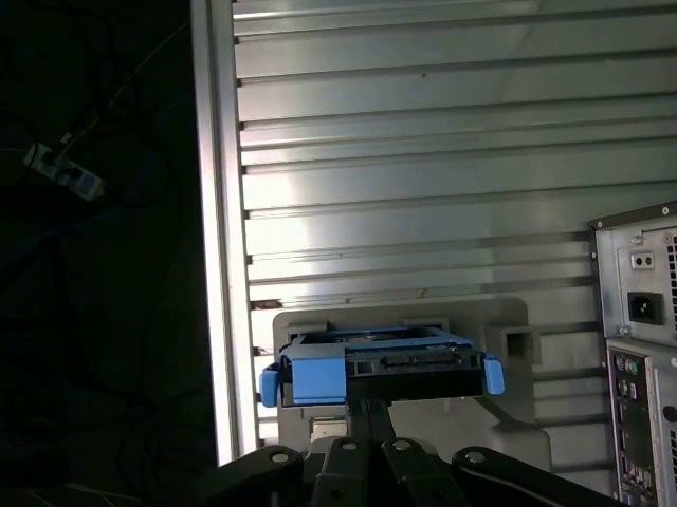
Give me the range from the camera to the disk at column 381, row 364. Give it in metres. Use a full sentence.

Measured from the camera, the disk at column 381, row 364 is 0.208 metres away.

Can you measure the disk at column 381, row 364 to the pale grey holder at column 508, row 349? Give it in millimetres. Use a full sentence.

The disk at column 381, row 364 and the pale grey holder at column 508, row 349 sit about 183 millimetres from each other.

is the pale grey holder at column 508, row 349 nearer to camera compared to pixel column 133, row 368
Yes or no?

yes

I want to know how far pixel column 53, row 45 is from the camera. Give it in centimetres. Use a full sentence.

The camera is separated from pixel column 53, row 45 by 122.8 centimetres.

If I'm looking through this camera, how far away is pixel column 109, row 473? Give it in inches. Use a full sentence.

Pixel column 109, row 473 has a depth from the camera of 46.7 inches.

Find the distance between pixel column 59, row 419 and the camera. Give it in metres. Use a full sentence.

The estimated depth of pixel column 59, row 419 from the camera is 1.184 metres.

